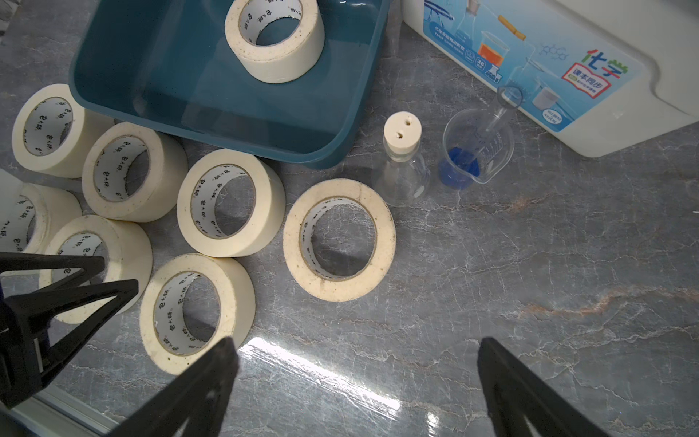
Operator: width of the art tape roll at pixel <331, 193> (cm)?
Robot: Around 11.6 centimeters across.
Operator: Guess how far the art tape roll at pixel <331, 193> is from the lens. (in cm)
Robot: Somewhere near 25.9 centimeters.
